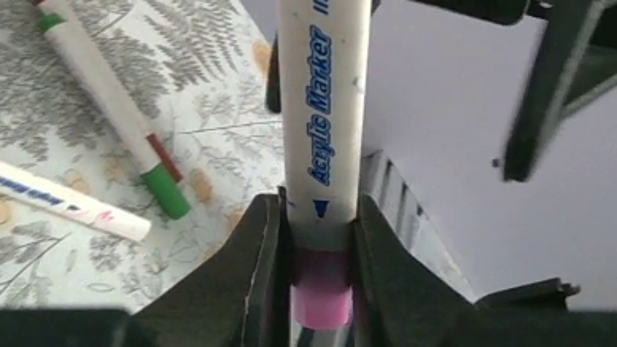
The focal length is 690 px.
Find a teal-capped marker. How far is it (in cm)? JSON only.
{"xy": [65, 35], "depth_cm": 34.2}
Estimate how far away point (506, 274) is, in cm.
73.5
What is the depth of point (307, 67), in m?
0.095
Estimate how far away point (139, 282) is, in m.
0.326
